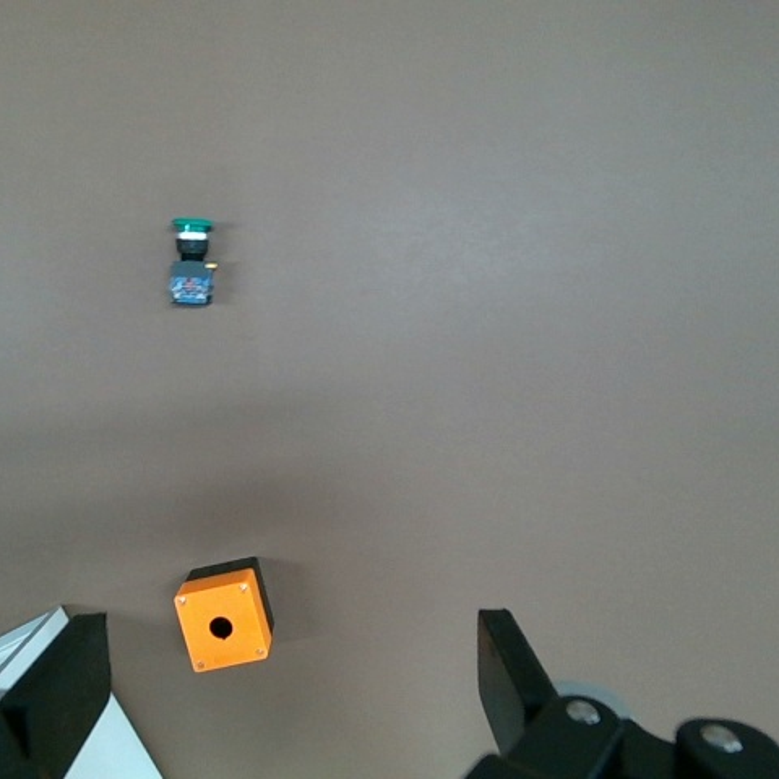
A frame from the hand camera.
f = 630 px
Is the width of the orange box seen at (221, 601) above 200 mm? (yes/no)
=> no
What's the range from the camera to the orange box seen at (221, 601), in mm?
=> 585
